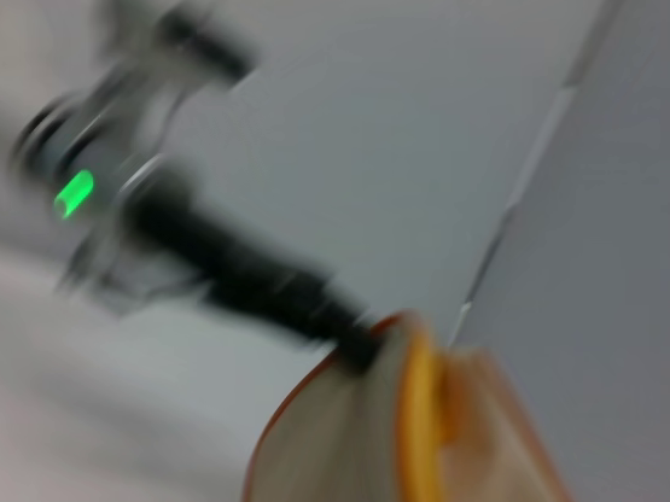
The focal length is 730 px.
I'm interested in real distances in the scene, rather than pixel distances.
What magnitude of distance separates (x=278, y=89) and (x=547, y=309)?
0.394m

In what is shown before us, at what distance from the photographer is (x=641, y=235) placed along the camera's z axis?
0.758 meters

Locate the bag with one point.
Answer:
(327, 467)

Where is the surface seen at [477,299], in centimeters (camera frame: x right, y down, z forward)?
(18.5, 6.4, 94.3)

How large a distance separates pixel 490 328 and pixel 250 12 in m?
0.466

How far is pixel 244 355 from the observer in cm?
76.5

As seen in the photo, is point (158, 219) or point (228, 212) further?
point (228, 212)

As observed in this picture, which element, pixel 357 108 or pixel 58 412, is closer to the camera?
pixel 58 412

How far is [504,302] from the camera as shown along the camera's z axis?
2.954 feet

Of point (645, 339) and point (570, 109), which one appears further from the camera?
point (570, 109)

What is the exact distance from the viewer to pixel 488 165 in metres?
0.910

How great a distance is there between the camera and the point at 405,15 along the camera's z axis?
811 mm

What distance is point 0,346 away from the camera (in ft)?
1.876

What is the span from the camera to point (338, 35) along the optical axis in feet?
2.610

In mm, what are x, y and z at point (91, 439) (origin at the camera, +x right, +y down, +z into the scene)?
(-162, 126, 498)

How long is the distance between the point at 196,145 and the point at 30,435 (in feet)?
1.270

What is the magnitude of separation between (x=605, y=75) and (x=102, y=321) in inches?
24.41

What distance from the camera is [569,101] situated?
0.899 metres

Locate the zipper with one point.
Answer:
[418,443]
